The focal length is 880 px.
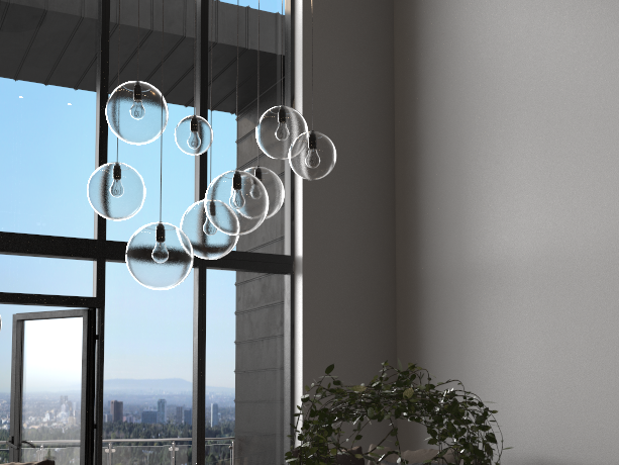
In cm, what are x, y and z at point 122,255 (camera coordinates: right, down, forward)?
(-151, 19, 716)

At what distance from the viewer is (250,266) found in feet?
25.1

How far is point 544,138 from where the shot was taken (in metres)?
6.50

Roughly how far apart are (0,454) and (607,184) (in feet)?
27.0

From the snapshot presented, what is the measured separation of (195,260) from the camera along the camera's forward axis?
24.4 feet

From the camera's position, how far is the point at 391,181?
8265 millimetres

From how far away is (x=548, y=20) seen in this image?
6602 mm

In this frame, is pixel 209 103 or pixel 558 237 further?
pixel 209 103

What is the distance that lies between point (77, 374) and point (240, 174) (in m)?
4.33

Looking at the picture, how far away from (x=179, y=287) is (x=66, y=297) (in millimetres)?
976

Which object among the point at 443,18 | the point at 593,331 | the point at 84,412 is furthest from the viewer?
the point at 443,18

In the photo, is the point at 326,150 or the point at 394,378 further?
the point at 394,378

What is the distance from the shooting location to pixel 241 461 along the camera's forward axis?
7.41 meters

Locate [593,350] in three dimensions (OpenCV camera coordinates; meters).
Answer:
(1.88, 0.78, 5.83)

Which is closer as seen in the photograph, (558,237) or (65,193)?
(558,237)

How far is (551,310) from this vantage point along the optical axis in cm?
623

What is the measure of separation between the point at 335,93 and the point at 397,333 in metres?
2.23

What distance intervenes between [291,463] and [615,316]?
16.1 feet

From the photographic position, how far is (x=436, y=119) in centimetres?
777

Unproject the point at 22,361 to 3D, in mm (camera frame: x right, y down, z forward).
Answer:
(-2412, 1081, 7336)

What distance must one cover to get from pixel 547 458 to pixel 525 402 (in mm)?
449

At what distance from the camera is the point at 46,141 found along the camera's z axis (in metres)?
7.17

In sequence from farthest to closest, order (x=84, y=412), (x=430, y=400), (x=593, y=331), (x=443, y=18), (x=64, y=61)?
(x=443, y=18)
(x=64, y=61)
(x=84, y=412)
(x=593, y=331)
(x=430, y=400)
